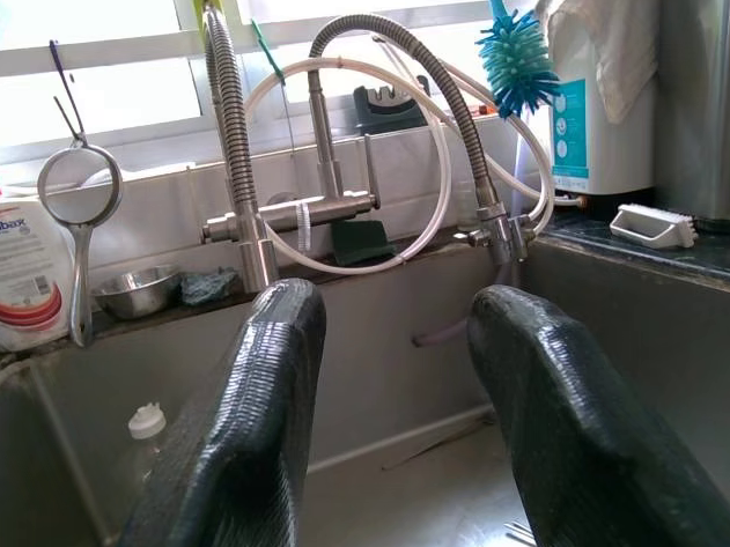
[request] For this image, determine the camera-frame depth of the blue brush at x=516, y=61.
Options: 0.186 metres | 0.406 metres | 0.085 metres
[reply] 0.406 metres
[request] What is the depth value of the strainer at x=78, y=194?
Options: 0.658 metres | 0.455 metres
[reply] 0.455 metres
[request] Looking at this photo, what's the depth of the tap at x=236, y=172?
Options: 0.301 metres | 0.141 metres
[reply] 0.301 metres
